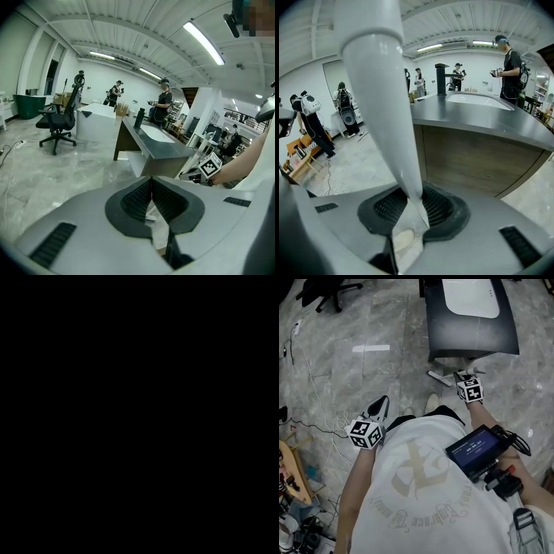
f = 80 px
The point at (86, 159) sits one hundred fourteen centimetres from the camera.
The distance between the lens and the point at (212, 128) is two hundred five centimetres.
From the look of it, the point at (87, 186) is eighty centimetres from the camera.
The z-distance from the camera to the point at (204, 70) is one hundred sixty-one centimetres.
